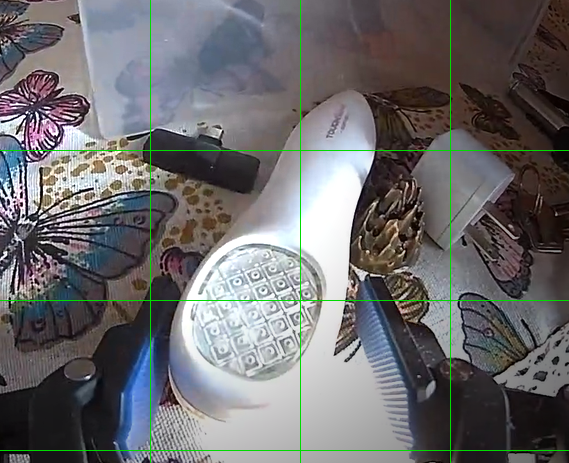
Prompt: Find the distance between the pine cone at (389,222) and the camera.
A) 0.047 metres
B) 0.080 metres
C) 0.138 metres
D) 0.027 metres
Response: C

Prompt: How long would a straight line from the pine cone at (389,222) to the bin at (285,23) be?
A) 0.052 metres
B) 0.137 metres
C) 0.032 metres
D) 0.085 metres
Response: D

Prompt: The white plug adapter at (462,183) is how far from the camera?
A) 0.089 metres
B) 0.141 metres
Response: B

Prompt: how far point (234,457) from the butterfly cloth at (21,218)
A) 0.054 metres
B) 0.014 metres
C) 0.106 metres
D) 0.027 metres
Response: C

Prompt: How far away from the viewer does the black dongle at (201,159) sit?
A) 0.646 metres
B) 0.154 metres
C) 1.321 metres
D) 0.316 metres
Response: B

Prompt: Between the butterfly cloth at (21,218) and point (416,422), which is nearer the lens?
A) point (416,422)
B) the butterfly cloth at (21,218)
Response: A

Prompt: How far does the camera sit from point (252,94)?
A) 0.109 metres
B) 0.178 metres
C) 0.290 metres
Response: B

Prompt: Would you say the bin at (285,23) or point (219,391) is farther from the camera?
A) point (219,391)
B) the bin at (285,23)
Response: B

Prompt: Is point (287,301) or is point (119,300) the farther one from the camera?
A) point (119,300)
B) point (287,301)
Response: A

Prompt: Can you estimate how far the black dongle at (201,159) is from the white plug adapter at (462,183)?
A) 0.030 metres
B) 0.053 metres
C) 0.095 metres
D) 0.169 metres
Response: C

